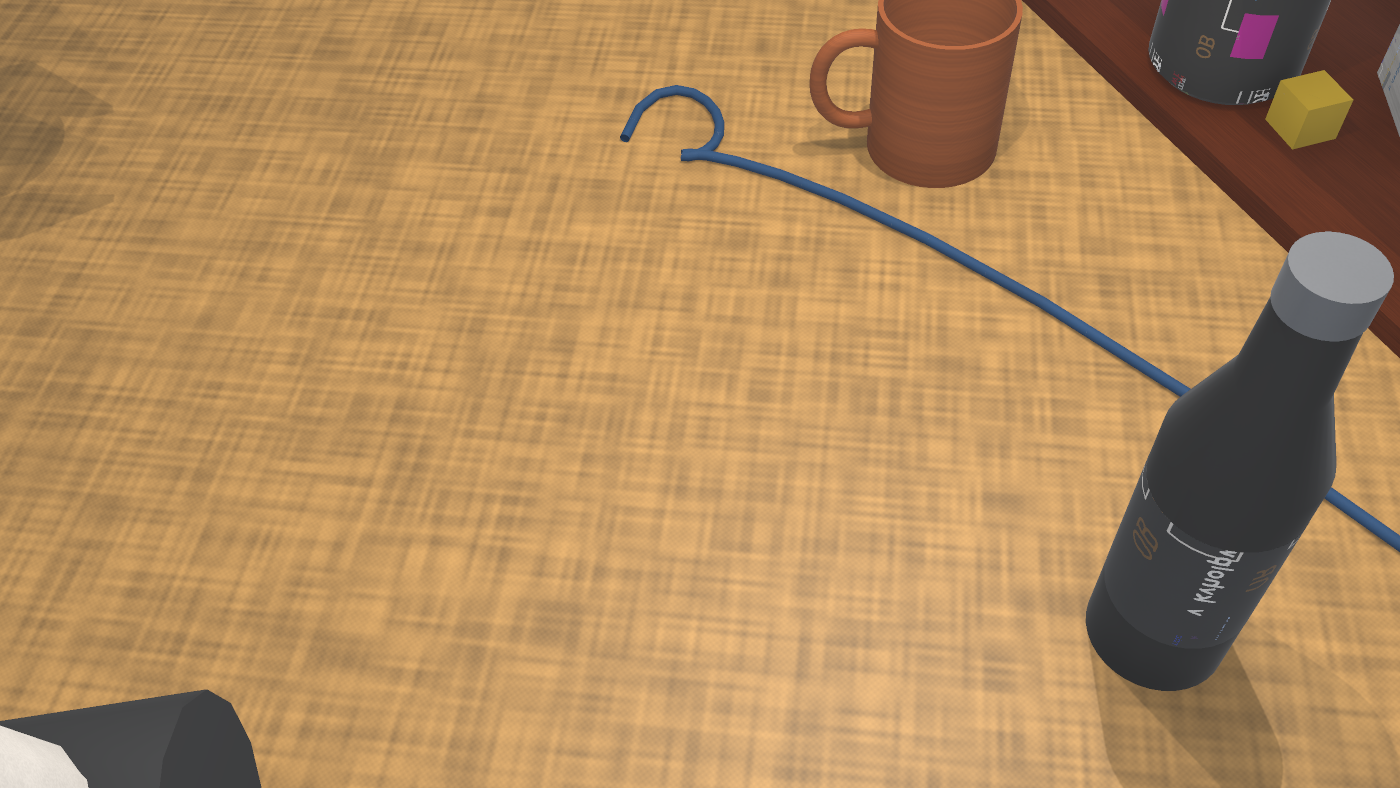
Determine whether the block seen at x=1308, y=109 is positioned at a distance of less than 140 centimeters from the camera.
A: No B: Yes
B
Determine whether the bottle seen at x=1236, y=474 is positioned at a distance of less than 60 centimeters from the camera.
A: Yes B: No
A
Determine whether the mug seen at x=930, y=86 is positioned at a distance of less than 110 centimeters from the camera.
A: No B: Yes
B
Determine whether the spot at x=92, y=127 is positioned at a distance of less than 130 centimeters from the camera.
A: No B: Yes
B
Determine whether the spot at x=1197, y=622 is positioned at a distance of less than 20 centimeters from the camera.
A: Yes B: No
B
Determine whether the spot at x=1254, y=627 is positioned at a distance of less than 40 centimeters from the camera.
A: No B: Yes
A
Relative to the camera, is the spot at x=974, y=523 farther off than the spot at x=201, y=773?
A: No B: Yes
B
